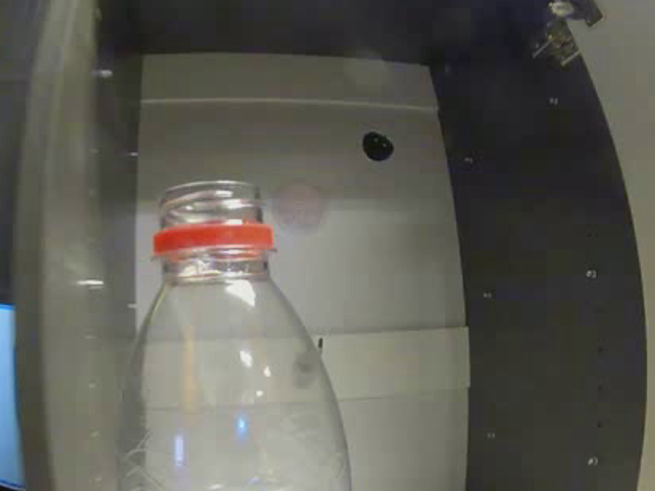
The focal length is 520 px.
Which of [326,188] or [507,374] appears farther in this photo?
[326,188]

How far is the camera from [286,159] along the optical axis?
557mm

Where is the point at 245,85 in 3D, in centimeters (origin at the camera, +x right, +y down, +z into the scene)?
(-9.0, -21.7, 57.0)

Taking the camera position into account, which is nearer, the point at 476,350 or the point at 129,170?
the point at 129,170

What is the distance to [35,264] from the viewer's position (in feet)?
0.616

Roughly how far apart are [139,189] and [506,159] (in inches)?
14.90

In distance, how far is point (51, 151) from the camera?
0.207 m

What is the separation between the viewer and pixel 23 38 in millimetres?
709

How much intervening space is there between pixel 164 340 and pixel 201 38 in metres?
0.522

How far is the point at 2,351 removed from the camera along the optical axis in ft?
1.794

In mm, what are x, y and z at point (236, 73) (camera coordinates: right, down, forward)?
(-101, -235, 570)

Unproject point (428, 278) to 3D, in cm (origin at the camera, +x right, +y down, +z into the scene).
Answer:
(11.5, 4.1, 56.4)

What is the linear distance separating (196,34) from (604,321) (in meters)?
0.507

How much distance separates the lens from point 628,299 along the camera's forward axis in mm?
318

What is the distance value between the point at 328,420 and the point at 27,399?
14.0 cm

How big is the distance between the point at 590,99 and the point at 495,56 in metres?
0.168

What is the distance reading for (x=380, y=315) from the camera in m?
0.536

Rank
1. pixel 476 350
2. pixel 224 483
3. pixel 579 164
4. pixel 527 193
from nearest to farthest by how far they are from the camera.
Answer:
1. pixel 224 483
2. pixel 579 164
3. pixel 527 193
4. pixel 476 350

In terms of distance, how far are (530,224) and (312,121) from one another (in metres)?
0.279

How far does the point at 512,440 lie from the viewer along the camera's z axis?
0.442m

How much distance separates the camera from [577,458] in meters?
0.343

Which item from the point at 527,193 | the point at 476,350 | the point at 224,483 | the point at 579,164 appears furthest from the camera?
the point at 476,350

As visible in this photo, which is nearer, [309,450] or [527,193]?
[309,450]
